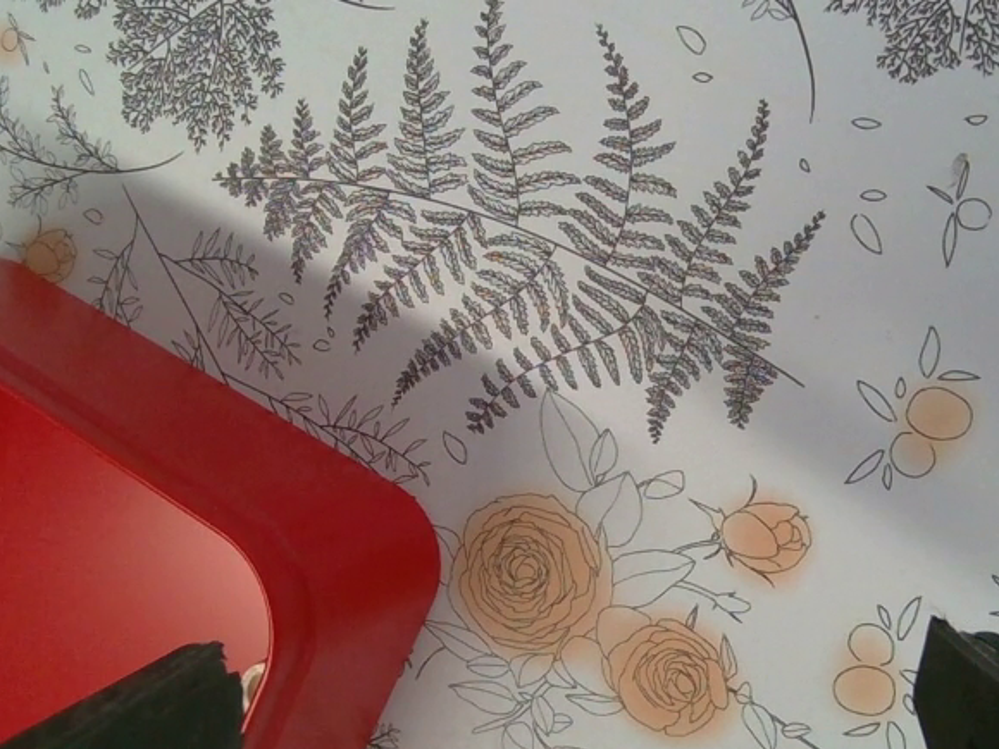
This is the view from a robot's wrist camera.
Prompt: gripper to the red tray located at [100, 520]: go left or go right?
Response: left

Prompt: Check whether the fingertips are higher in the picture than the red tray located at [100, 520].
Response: no

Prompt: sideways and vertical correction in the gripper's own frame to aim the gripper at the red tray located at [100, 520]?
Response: 14.4 cm left, 4.6 cm down

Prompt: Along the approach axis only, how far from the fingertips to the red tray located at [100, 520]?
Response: 10.4 cm

